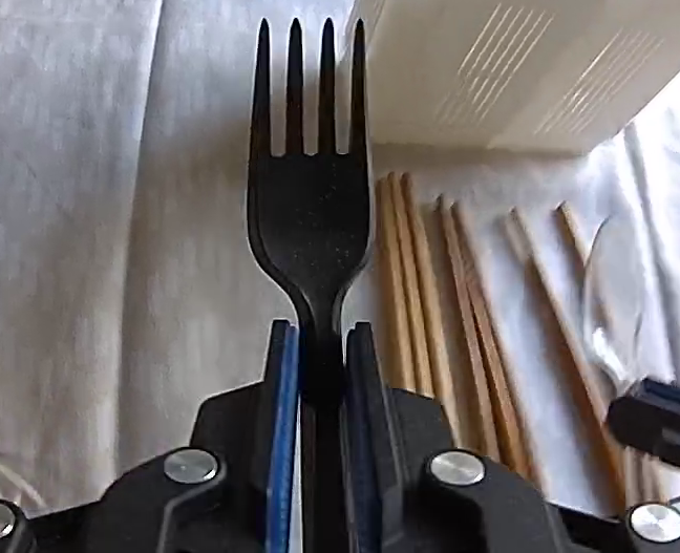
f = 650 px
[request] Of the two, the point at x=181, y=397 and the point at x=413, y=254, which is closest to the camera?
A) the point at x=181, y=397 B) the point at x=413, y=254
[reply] A
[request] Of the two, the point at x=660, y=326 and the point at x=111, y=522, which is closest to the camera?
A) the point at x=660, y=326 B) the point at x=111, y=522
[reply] B
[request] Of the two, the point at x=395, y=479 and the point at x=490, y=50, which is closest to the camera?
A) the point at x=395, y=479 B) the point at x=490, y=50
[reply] A
